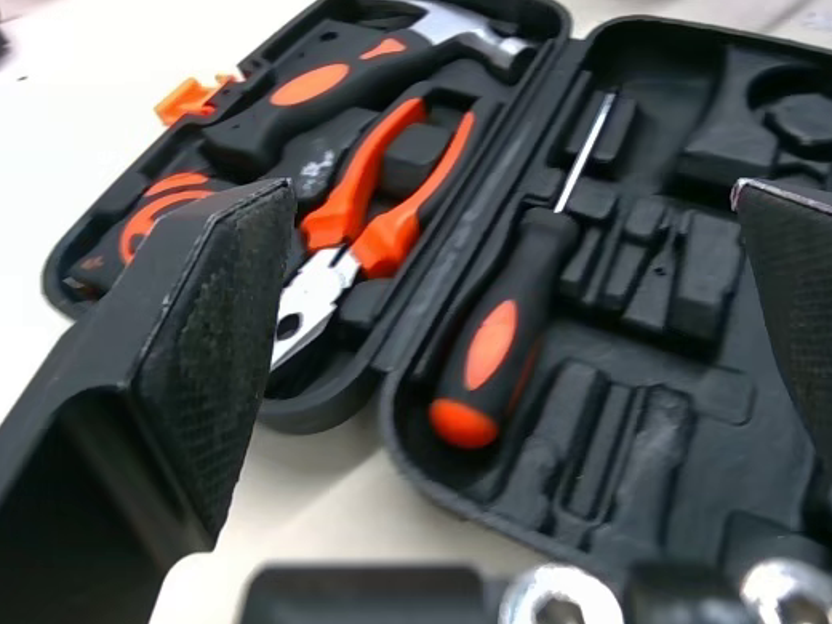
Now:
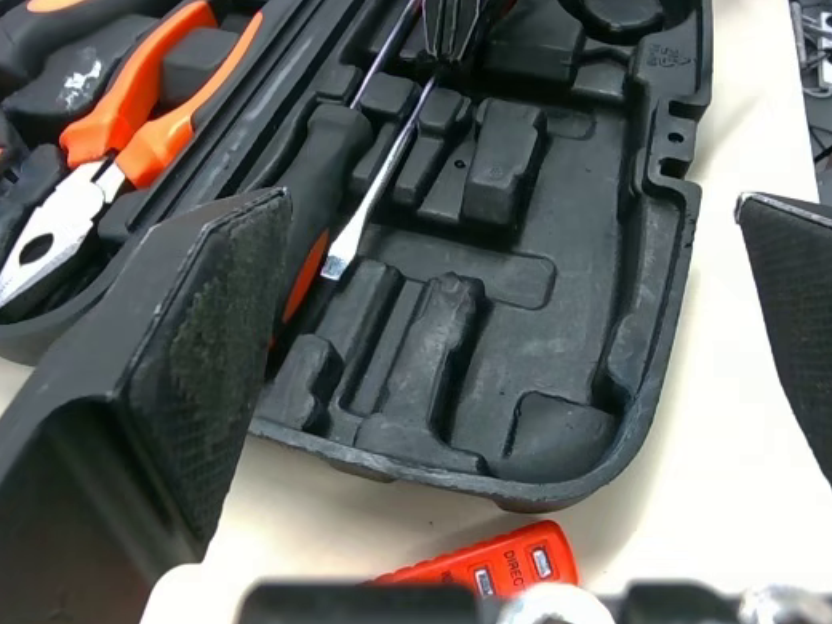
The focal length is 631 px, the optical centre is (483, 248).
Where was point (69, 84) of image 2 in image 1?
[305, 172]
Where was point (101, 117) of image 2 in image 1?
[338, 207]
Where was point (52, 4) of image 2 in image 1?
[290, 97]
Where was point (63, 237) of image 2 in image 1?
[309, 317]
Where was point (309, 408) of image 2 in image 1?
[541, 509]
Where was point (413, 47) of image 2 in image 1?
[610, 149]
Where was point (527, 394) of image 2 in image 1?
[734, 512]
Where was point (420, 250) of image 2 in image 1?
[623, 354]
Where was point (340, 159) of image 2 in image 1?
[551, 261]
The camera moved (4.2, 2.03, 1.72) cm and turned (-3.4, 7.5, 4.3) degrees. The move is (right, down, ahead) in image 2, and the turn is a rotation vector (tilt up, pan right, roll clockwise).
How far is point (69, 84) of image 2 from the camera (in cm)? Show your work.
Same point in image 1: (305, 172)
Lens distortion: small
With the camera's turn undone = (305, 172) rotated by (3.4, -7.5, -4.3) degrees = (203, 147)
Parallax in x = 203 - 69 = 134 px
Pixels from centre = 203 - 483 = -280 px
Depth = (focal length * move right - pixels from centre * move ahead) / parallax = (631 * 4.2 - (-280) * 1.72) / 134 = (2650.2 - (-481.6)) / 134 = 3131.8 / 134 = 23.4 cm
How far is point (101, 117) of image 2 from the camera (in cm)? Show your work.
Same point in image 1: (338, 207)
Lens distortion: small
With the camera's turn undone = (338, 207) rotated by (3.4, -7.5, -4.3) degrees = (243, 181)
Parallax in x = 243 - 101 = 142 px
Pixels from centre = 243 - 483 = -240 px
Depth = (focal length * move right - pixels from centre * move ahead) / parallax = (631 * 4.2 - (-240) * 1.72) / 142 = (2650.2 - (-412.8)) / 142 = 3063 / 142 = 21.6 cm
